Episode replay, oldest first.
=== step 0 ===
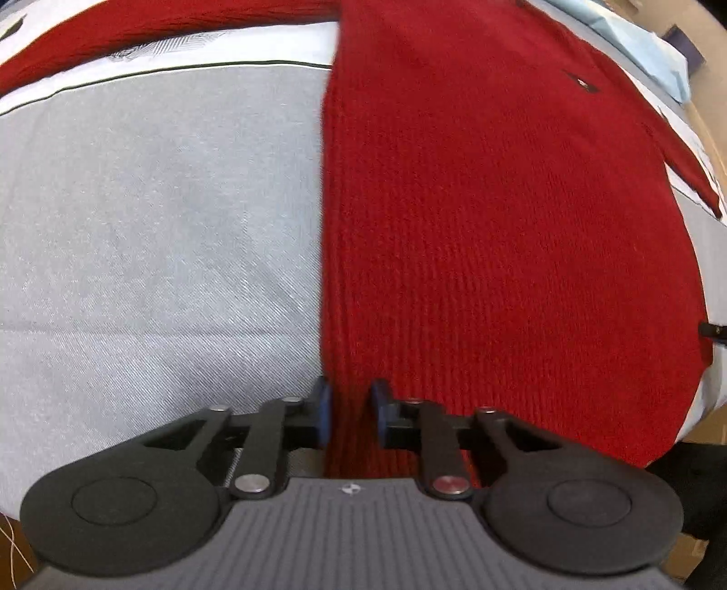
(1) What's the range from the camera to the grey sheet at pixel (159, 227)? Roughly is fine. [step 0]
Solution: 155 millimetres.
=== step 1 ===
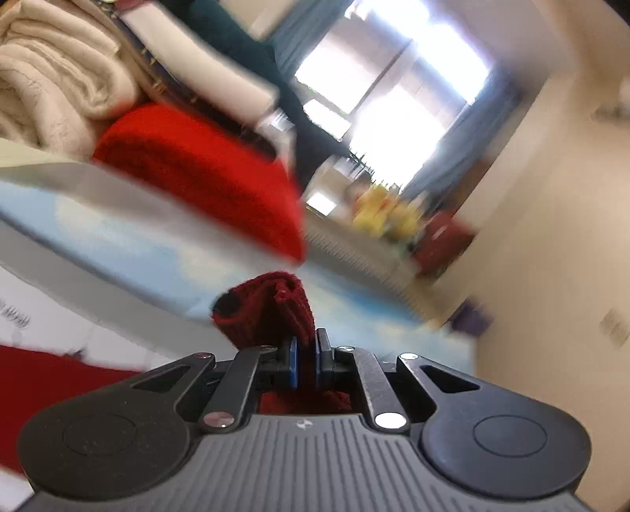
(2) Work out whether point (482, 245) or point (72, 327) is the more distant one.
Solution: Point (482, 245).
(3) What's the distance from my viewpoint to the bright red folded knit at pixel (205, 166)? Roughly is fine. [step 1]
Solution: 530 millimetres.
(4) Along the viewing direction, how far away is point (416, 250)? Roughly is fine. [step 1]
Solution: 1535 millimetres.
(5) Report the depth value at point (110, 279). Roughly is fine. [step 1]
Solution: 425 millimetres.
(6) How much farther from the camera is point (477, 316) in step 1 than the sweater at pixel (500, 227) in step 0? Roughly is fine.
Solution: 1123 millimetres.
